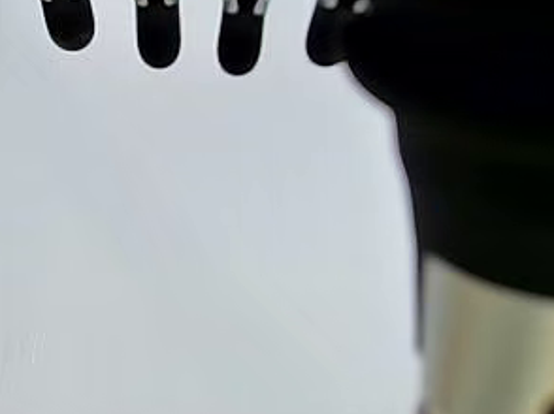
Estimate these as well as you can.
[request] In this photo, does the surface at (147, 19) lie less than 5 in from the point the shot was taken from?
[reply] Nope.
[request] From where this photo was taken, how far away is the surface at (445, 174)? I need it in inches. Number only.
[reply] 2.3
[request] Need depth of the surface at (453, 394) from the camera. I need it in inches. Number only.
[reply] 2.5
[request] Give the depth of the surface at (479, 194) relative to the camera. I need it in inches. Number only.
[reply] 2.1
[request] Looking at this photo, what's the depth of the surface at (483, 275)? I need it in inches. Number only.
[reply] 2.1
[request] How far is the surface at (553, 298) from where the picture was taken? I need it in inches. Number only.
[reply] 2.1
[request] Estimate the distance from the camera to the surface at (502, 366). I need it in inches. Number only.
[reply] 2.3
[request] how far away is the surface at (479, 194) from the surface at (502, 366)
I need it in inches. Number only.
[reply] 0.7
